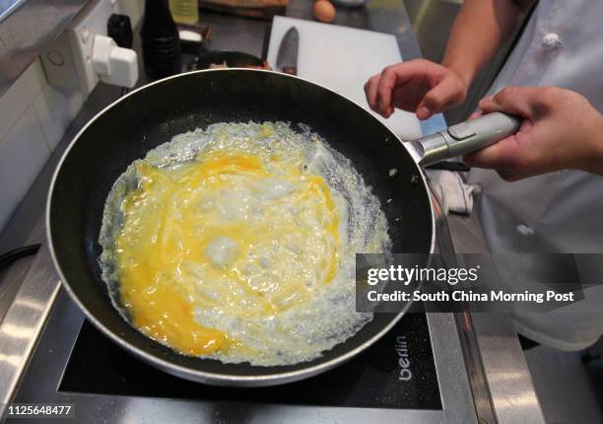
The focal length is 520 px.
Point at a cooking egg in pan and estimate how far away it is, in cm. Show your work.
Location: (241, 243)
Endpoints: (101, 245), (389, 243)
Apparent size = √((389 - 101)² + (245 - 243)²) = 288 px
True size ≈ 23.9 cm
Distance from the camera = focal length × true size / apparent size = 520 × 23.9 / 288 = 43.2 cm
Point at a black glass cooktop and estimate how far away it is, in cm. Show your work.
Location: (334, 388)
Endpoints: (65, 376), (435, 376)
Apparent size = 435 - 65 = 370 px
True size ≈ 27.1 cm
Distance from the camera = focal length × true size / apparent size = 520 × 27.1 / 370 = 38.1 cm
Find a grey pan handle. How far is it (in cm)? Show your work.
Location: (465, 137)
Endpoints: (417, 153), (520, 118)
Apparent size = √((520 - 417)² + (153 - 118)²) = 109 px
True size ≈ 9.1 cm
Distance from the camera = focal length × true size / apparent size = 520 × 9.1 / 109 = 43.4 cm
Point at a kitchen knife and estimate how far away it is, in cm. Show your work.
Location: (289, 52)
Endpoints: (286, 73), (293, 27)
Apparent size = √((293 - 286)² + (73 - 27)²) = 47 px
True size ≈ 6.1 cm
Distance from the camera = focal length × true size / apparent size = 520 × 6.1 / 47 = 67.5 cm
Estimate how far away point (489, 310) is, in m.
0.459
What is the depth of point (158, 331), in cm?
37.1
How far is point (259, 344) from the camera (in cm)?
37.6
